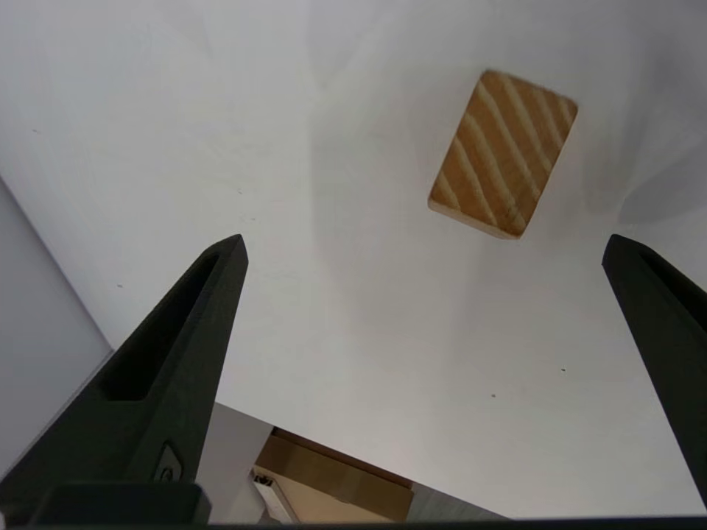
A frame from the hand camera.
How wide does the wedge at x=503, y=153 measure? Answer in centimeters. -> It measures about 2.5 centimeters.
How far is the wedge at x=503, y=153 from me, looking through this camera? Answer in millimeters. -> The camera is 116 millimeters from the wedge at x=503, y=153.
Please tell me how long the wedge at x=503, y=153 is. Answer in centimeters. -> 3.7 centimeters end to end.
